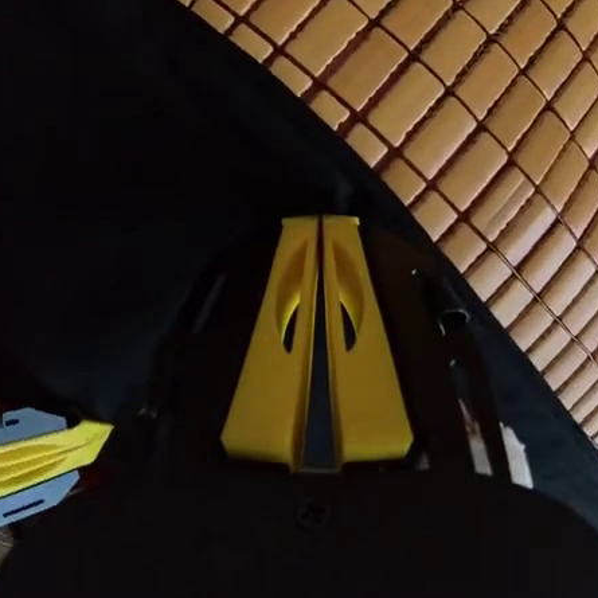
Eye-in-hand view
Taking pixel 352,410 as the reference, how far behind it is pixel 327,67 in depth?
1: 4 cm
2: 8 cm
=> 2: 8 cm
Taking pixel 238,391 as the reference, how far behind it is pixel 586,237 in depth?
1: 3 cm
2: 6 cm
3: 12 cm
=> 3: 12 cm
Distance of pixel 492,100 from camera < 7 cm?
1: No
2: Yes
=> 1: No
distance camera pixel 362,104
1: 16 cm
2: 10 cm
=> 1: 16 cm
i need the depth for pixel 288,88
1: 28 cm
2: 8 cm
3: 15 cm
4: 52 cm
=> 3: 15 cm
